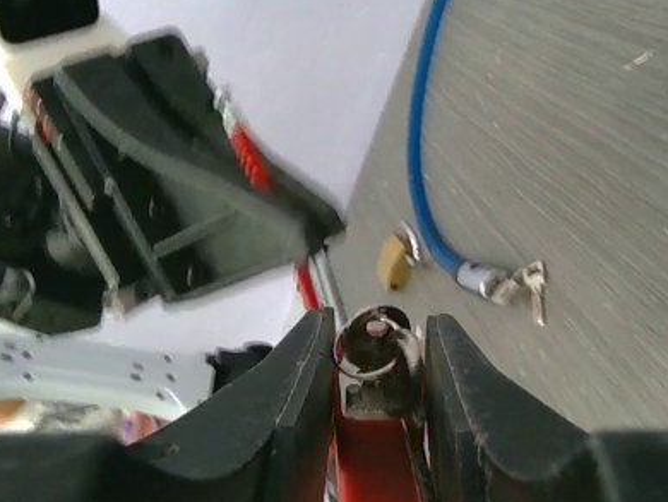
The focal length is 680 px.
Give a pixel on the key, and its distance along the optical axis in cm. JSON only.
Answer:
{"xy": [374, 345], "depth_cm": 13.2}

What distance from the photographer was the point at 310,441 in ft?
0.34

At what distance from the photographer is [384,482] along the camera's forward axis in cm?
13.1

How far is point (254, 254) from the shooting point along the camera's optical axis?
237 millimetres

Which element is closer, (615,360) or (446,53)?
(615,360)

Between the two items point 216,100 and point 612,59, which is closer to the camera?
point 216,100

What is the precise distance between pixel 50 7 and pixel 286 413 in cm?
23.7

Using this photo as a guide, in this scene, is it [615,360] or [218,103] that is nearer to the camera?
[218,103]

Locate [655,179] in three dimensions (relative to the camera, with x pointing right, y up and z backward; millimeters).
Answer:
(172, 38, -346)

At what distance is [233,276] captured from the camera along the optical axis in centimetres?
24.8

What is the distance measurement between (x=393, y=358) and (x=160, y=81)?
6.86 inches

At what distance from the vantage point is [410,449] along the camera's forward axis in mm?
129

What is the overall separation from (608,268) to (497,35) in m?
0.28

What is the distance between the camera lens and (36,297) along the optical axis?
1.195ft

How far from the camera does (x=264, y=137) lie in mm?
868

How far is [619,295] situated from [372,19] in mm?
563

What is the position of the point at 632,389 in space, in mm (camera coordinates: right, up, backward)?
(151, -70, -329)

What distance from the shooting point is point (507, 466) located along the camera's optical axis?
0.203ft
